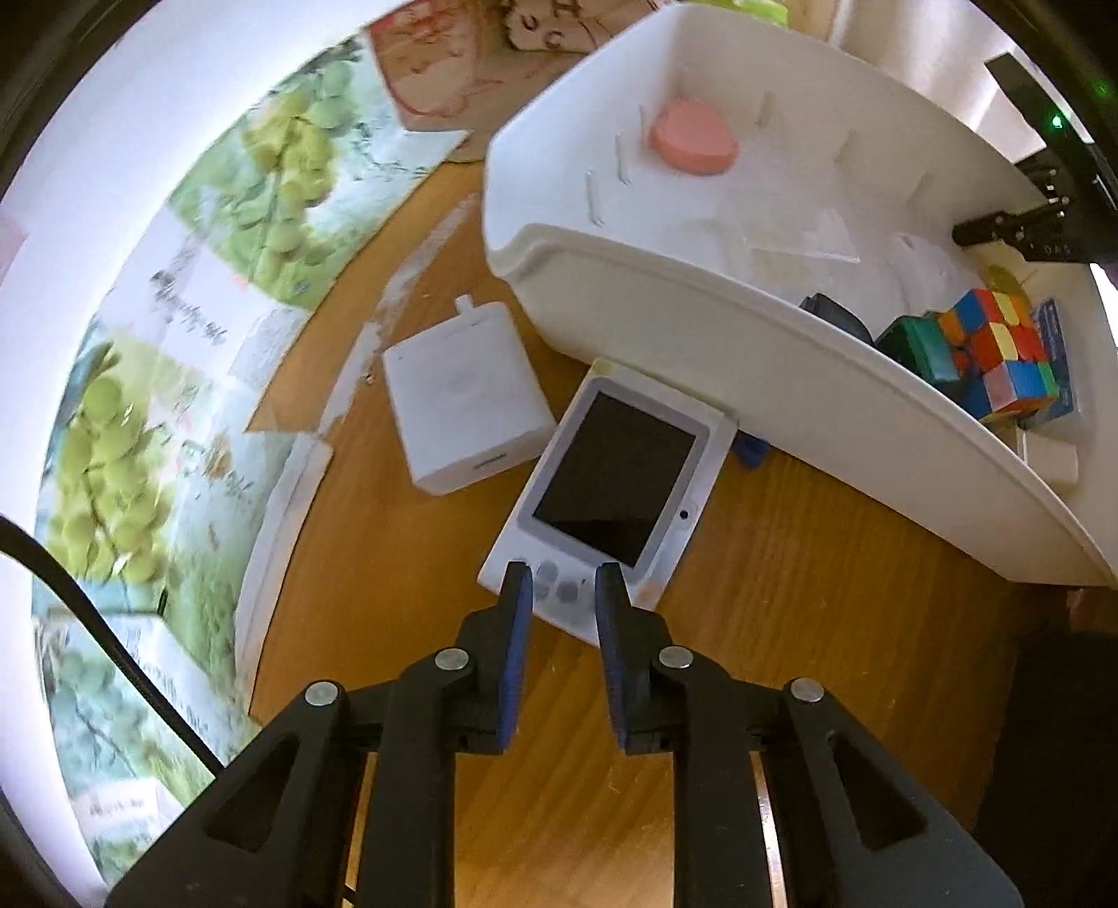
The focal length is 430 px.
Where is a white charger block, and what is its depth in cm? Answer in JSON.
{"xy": [465, 399], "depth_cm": 14.5}
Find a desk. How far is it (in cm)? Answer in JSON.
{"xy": [804, 629], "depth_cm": 14.4}
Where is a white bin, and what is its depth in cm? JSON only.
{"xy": [769, 350], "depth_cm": 9.5}
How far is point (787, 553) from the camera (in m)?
0.15
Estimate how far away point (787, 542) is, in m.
0.15
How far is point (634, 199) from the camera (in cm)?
19.3
